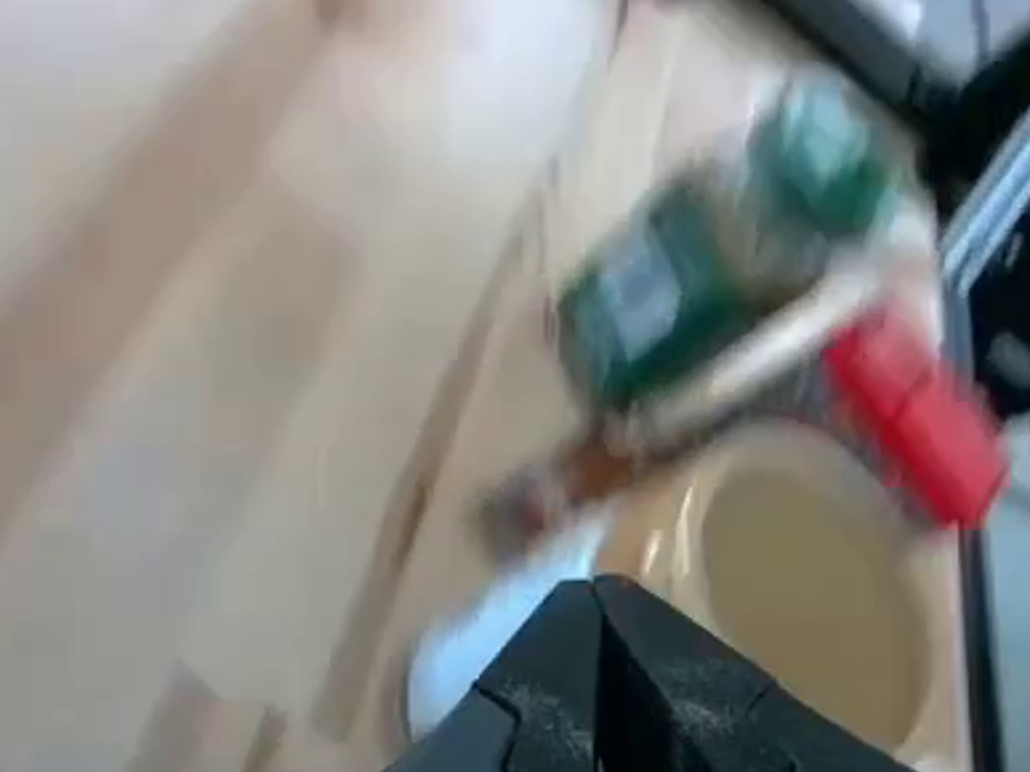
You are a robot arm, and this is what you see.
[request] How long is the green-lidded jar seen at (717,256), measured along its longest visible side?
[reply] 11.3 cm.
[request] need width of the green-lidded jar seen at (717,256)
[reply] 4.7 cm.
